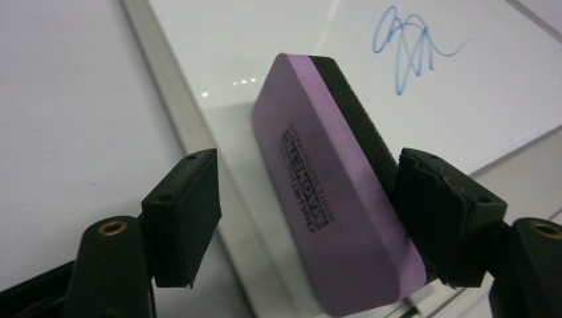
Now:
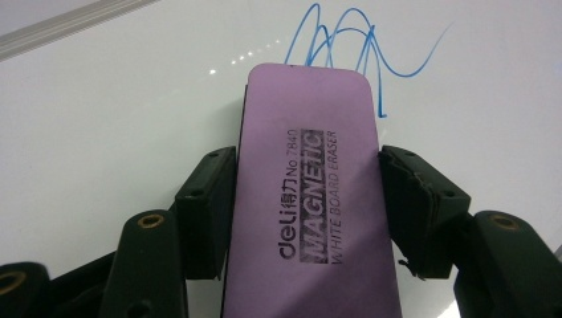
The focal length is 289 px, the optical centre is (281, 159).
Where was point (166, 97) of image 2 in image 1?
[309, 26]
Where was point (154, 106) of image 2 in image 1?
[303, 28]
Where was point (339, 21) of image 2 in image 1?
[407, 19]
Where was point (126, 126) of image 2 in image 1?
[288, 33]
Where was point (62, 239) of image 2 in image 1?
[259, 74]
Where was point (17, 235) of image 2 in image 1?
[233, 65]
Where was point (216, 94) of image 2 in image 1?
[338, 33]
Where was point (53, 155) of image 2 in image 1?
[247, 35]
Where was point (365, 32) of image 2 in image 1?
[421, 28]
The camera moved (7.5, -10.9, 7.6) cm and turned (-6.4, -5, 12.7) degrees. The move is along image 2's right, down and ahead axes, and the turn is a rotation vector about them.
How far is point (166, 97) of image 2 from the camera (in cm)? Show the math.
In image 1: (309, 26)
Lens distortion: small
Without the rotation = (309, 26) rotated by (6.4, 5, -12.7) degrees = (301, -23)
Parallax in x = 301 - 166 = 135 px
Pixels from centre = 301 - 281 = 20 px
Depth = (focal length * move right - pixels from centre * move ahead) / parallax = (289 * 7.5 - 20 * 7.6) / 135 = (2167.5 - 152) / 135 = 2015.5 / 135 = 14.9 cm
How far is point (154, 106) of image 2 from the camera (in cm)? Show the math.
In image 1: (303, 28)
Lens distortion: small
Without the rotation = (303, 28) rotated by (6.4, 5, -12.7) degrees = (295, -19)
Parallax in x = 295 - 154 = 141 px
Pixels from centre = 295 - 281 = 14 px
Depth = (focal length * move right - pixels from centre * move ahead) / parallax = (289 * 7.5 - 14 * 7.6) / 141 = (2167.5 - 106.4) / 141 = 2061.1 / 141 = 14.6 cm
